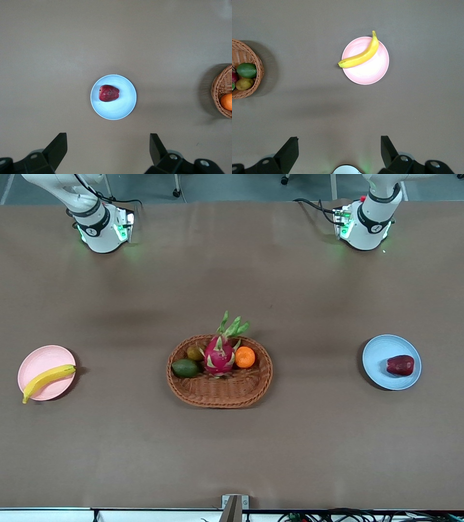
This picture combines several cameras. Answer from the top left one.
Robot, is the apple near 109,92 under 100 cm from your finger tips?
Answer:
Yep.
